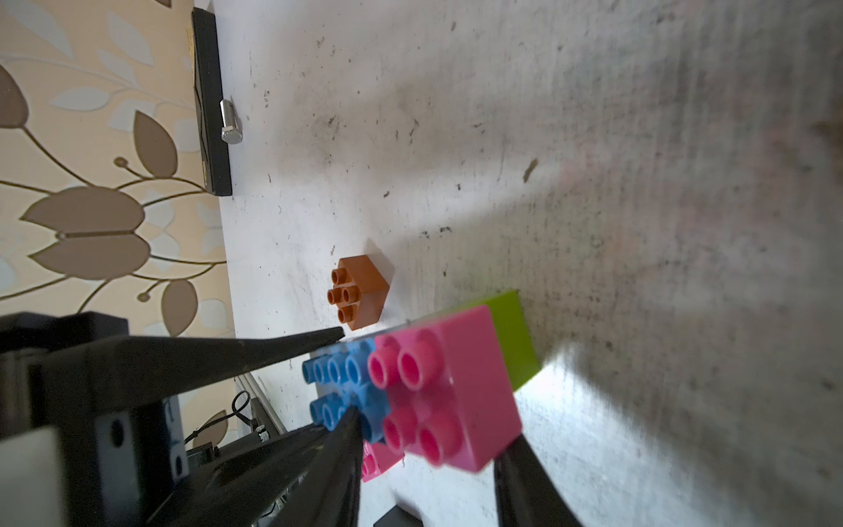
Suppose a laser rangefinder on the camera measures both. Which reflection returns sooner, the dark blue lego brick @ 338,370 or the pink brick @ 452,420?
The pink brick
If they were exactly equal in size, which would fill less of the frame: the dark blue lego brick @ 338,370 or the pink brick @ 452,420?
The dark blue lego brick
